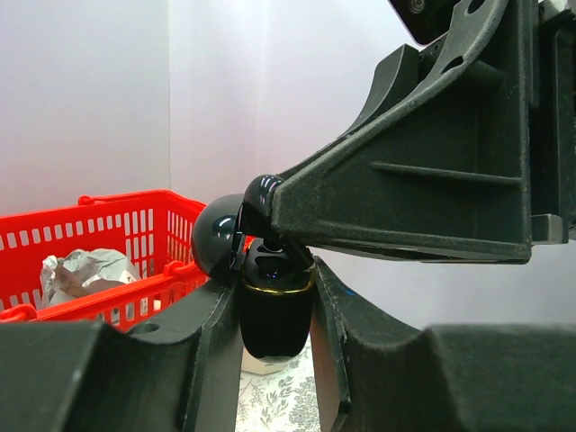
what is distance of the spot at pixel x=501, y=146 to the camera
(in millimetres) about 117 millimeters
I'm trying to figure out if the spot at pixel x=22, y=36 or the spot at pixel x=205, y=212 is closer to the camera. Which? the spot at pixel x=205, y=212
Depth check: is the spot at pixel x=473, y=159 in front of the spot at pixel x=337, y=174 from the camera's point of view? (Y/N) N
Say which is more distant from the camera: the spot at pixel x=232, y=245 or the spot at pixel x=157, y=212. the spot at pixel x=157, y=212
Distance of the spot at pixel x=232, y=245 relative to the spot at pixel x=22, y=36, in millimetres? about 660 millimeters
What's the as-the-crow-flies distance from the spot at pixel x=337, y=174 to the spot at pixel x=501, y=146, in millimetres? about 61 millimeters
Checking: how far is the spot at pixel x=157, y=212 from the spot at pixel x=473, y=159, in millimetres? about 638 millimeters
